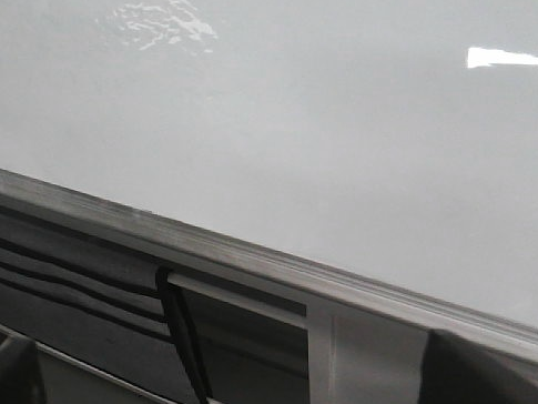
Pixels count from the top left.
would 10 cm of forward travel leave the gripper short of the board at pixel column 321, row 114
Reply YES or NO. YES
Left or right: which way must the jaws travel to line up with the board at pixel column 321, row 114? right
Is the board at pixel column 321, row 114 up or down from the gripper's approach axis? up
